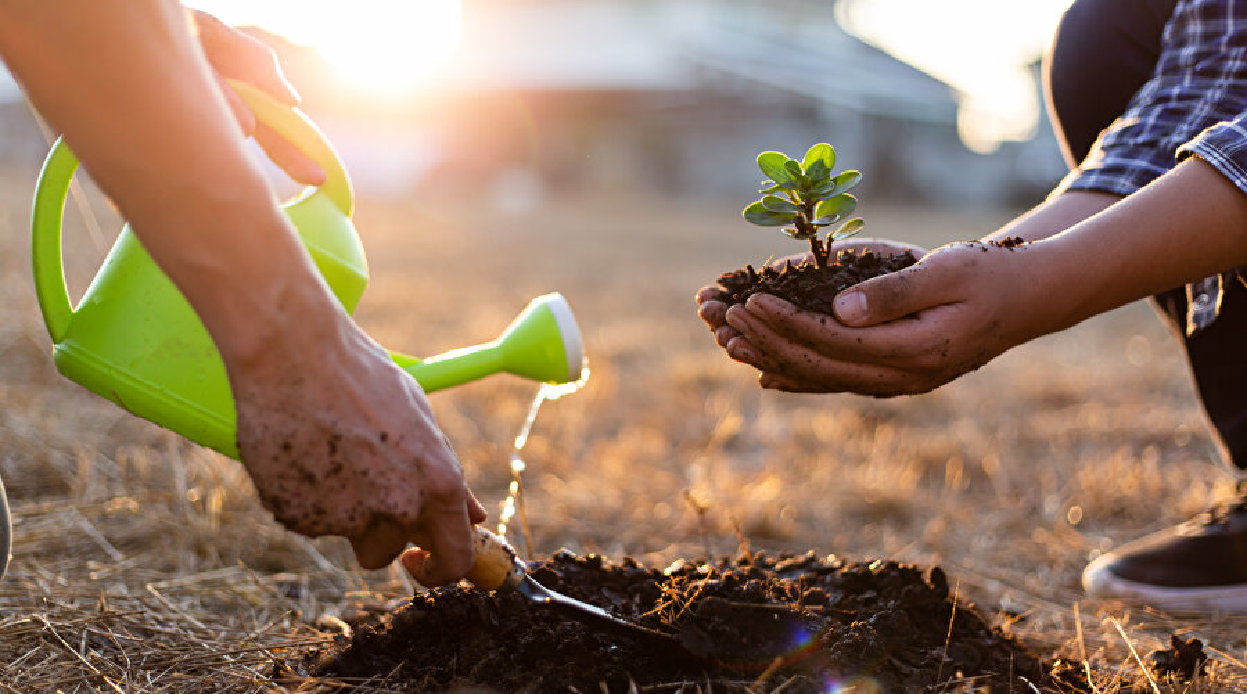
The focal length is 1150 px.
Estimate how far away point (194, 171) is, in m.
0.483
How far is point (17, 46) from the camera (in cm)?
47.5
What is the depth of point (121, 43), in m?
0.472
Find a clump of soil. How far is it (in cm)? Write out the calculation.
Pixel: (809, 279)
Edges: (723, 291), (916, 261)
Apparent size = sqrt((916 - 723)**2 + (291 - 261)**2) = 195 px
Actual size ~ 11.4 cm
Depth = focal length * actual size / apparent size = 1150 * 11.4 / 195 = 67.2 cm
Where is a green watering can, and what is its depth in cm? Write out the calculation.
Pixel: (176, 345)
Edges: (39, 295), (575, 324)
Apparent size = sqrt((575 - 39)**2 + (324 - 295)**2) = 537 px
Actual size ~ 29.8 cm
Depth = focal length * actual size / apparent size = 1150 * 29.8 / 537 = 63.8 cm
